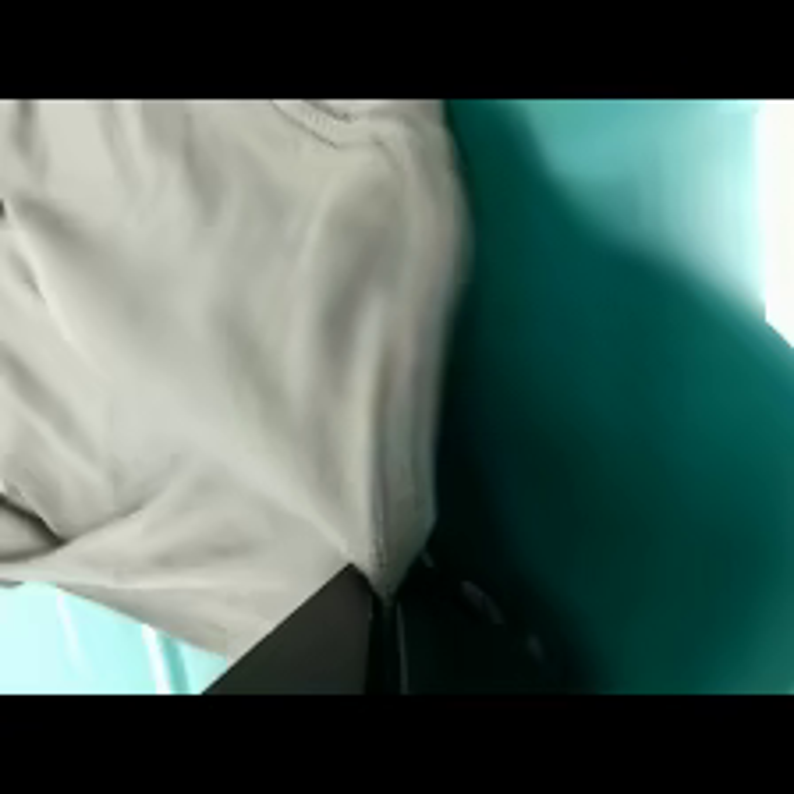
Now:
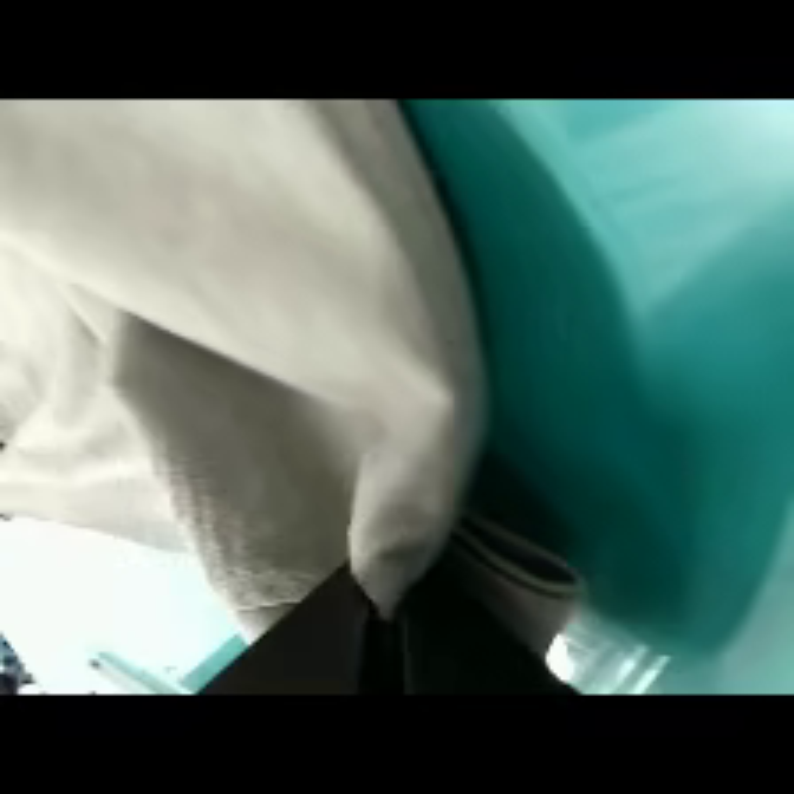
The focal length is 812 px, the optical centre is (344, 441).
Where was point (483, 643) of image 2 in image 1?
on the gripper
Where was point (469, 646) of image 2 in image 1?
on the gripper
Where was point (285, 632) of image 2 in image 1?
on the gripper
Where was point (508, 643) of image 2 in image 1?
on the gripper
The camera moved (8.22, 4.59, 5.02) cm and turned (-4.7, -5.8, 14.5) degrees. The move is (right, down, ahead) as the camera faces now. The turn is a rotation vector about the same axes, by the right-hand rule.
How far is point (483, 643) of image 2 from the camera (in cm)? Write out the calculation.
Match in image 1: it moves with the camera, so can't triangulate
Depth ≈ 14.1 cm
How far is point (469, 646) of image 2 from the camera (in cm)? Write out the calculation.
Match in image 1: it moves with the camera, so can't triangulate
Depth ≈ 14.0 cm
